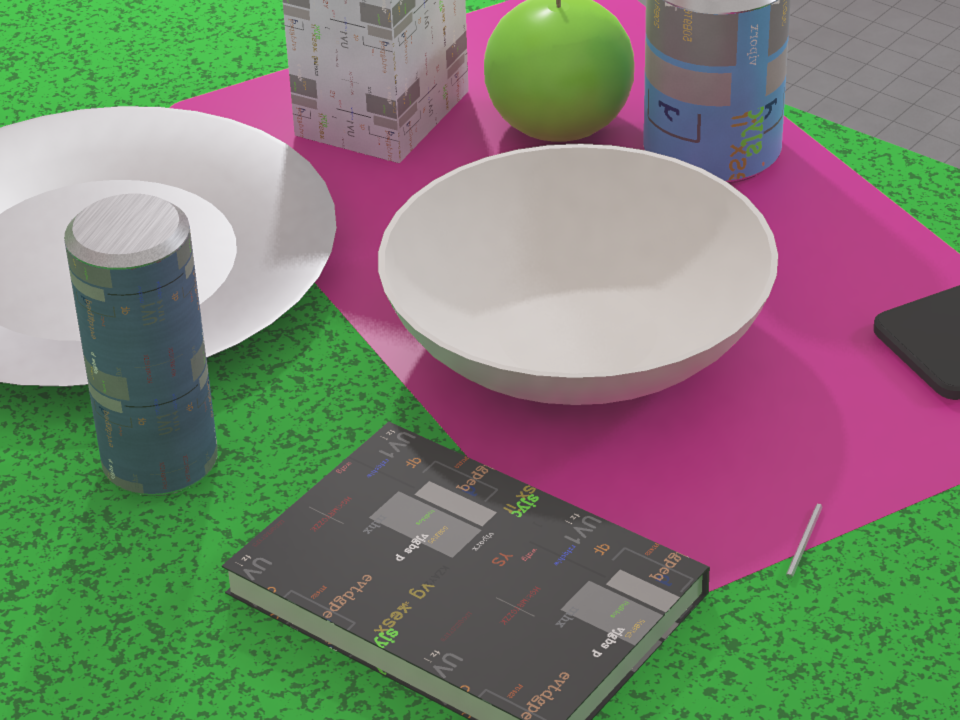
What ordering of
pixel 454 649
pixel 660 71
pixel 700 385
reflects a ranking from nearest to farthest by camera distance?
pixel 454 649
pixel 700 385
pixel 660 71

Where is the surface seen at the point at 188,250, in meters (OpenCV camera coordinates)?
(-0.124, -0.046, 1.009)

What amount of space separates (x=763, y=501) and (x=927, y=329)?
0.143m

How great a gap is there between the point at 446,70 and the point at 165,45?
0.187 metres

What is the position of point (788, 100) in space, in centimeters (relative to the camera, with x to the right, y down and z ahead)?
(34.6, -29.1, 266.9)

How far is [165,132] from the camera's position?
1285 mm

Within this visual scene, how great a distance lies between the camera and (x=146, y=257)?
991 mm

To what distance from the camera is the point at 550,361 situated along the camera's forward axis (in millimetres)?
1134

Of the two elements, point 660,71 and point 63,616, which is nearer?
point 63,616

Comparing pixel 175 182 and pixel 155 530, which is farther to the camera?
pixel 175 182

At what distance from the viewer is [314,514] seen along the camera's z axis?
1035 mm

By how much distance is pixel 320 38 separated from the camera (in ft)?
4.114

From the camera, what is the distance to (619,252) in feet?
3.908

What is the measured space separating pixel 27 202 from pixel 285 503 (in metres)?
0.282

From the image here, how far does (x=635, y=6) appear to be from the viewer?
140.5 cm

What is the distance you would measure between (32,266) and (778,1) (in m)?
0.400

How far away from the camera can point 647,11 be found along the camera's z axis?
4.007 feet
